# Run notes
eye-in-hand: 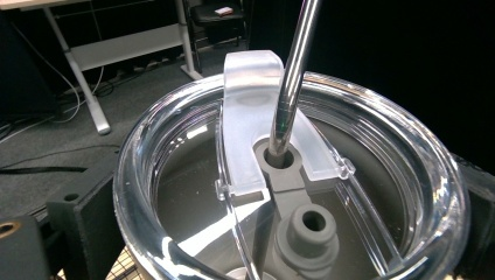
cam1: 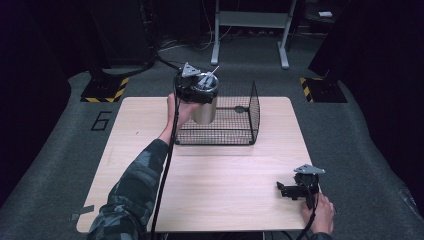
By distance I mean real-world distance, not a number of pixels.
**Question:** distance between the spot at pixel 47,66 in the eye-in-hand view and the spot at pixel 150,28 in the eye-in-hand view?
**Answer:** 2.2 ft

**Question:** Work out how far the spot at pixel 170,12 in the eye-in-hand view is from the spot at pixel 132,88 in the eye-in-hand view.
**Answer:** 2.0 ft

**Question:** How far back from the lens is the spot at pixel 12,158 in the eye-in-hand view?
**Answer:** 4.5 ft

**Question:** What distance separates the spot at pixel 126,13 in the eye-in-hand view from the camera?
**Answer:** 5.3 ft

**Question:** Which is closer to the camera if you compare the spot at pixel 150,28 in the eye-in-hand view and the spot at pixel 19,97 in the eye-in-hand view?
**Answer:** the spot at pixel 19,97 in the eye-in-hand view

